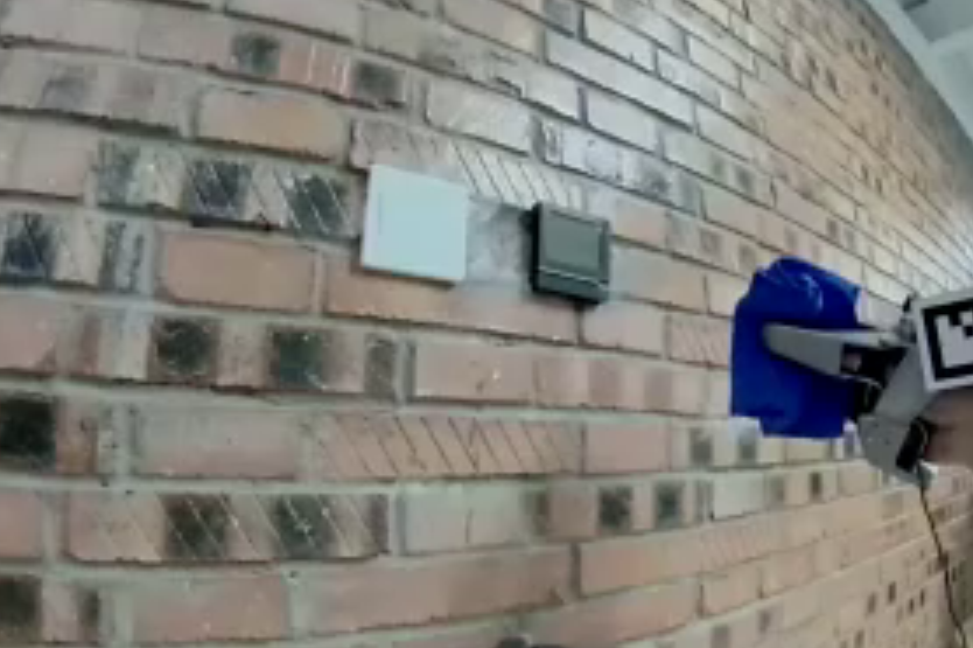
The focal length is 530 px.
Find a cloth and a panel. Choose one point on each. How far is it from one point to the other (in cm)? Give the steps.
Cloth: pixel (789, 401), depth ≈ 38.5 cm
Panel: pixel (575, 250), depth ≈ 49.4 cm
Offset in the image plane ≈ 21.0 cm
Depth offset = 49.4 − 38.5 = 10.9 cm
Total distance = √(offset in the image plane² + depth offset²) = √(21.0² + 10.9²) = 23.7 cm
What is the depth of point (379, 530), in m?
0.39
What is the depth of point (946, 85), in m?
1.56
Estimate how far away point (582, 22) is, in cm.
54.1
